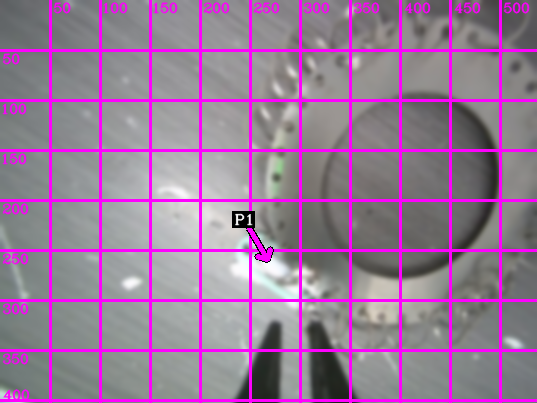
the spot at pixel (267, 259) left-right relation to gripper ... left
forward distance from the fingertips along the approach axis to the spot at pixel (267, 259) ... 1.4in
